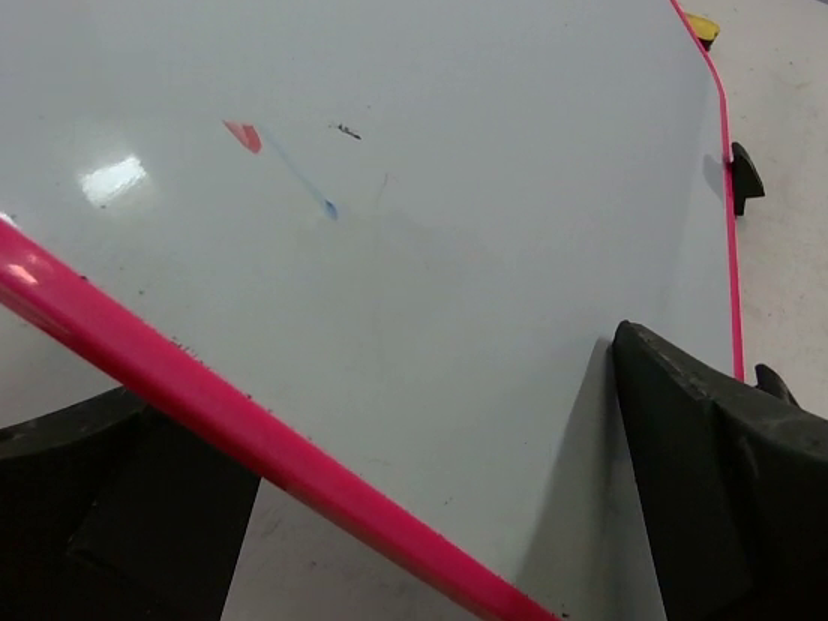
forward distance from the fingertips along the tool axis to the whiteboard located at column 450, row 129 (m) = 0.027
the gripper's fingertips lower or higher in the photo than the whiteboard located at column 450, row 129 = lower
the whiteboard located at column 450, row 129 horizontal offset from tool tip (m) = right: 0.001
